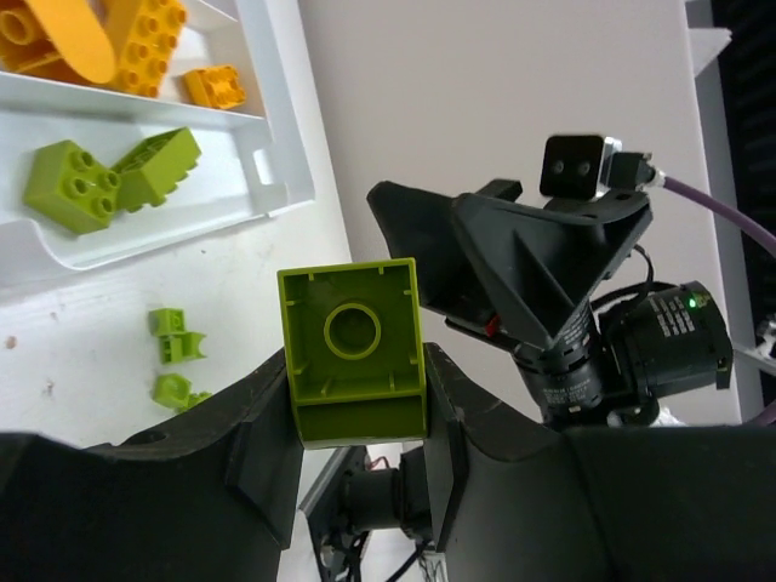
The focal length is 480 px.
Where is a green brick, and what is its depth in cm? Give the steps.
Position in the image: (352, 318)
Endpoints: (286, 360), (421, 347)
Size in the image = sqrt((421 - 286)^2 + (360 - 347)^2) = 136 px
True size ≈ 3.3 cm
Distance = focal length * true size / size in the image = 480 * 3.3 / 136 = 11.6 cm
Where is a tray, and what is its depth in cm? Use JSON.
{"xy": [251, 175], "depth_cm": 42.8}
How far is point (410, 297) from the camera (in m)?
0.118
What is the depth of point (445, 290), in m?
0.272
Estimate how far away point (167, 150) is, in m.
0.274
